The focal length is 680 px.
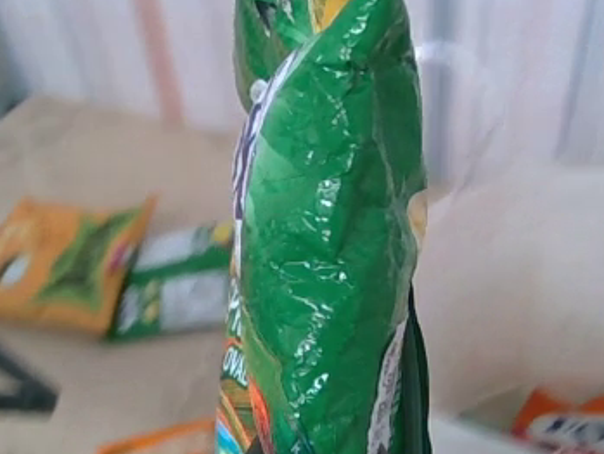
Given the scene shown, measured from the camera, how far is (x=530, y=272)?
0.405 m

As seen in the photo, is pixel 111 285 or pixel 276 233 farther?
pixel 111 285

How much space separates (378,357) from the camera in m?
0.069

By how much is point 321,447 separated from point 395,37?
4.2 cm

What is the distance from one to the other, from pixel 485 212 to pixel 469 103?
351mm

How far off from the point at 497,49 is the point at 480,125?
0.086 metres

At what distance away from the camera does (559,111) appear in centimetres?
64.0

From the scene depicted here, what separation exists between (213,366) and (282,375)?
543mm

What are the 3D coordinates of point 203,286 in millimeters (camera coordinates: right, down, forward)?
(-91, 55, 633)

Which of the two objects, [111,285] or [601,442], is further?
[111,285]

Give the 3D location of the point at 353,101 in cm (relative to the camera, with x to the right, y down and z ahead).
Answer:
(0.5, -1.2, 6.6)

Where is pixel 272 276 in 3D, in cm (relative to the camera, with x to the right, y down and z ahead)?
(-0.3, 0.5, 6.8)

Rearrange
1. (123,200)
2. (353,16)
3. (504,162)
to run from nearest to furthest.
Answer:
1. (353,16)
2. (504,162)
3. (123,200)

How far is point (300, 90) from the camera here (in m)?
0.067

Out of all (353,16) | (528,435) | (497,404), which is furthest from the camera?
(497,404)

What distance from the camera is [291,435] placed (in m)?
0.069

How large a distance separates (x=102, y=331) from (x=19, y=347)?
0.287 ft

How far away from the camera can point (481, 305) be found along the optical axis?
40.7cm

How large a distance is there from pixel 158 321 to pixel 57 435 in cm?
12.7

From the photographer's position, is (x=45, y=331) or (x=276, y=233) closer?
(x=276, y=233)

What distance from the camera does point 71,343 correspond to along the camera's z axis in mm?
632

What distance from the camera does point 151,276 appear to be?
653 mm

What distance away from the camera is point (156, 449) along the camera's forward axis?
52.4 centimetres
